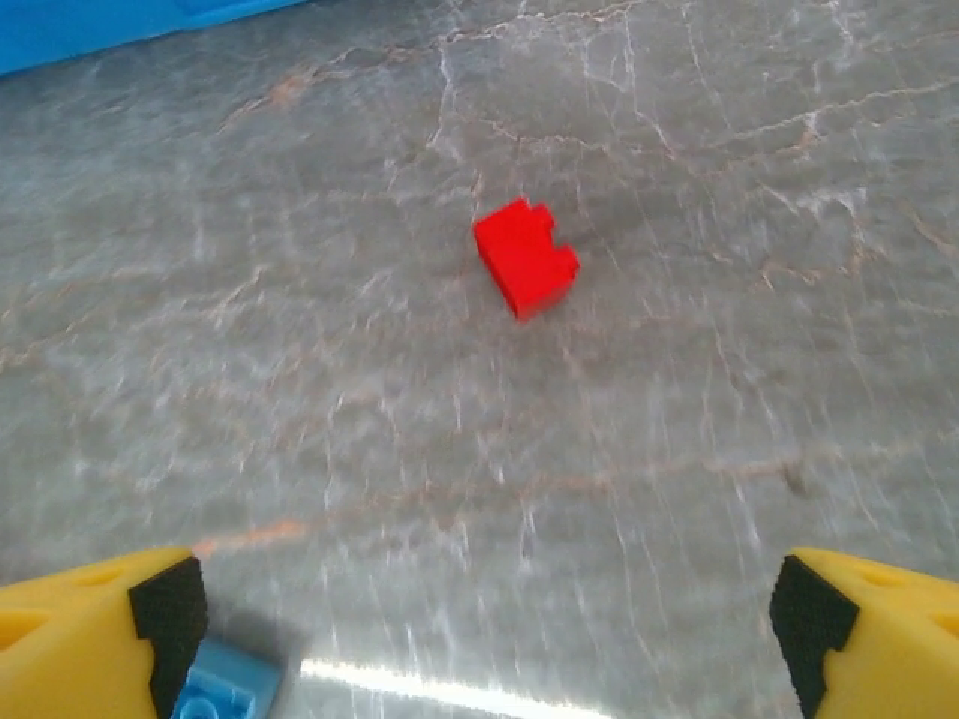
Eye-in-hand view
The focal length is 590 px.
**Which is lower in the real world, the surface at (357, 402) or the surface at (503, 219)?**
The surface at (357, 402).

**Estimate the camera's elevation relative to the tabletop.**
211mm.

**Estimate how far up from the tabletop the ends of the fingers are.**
115mm.

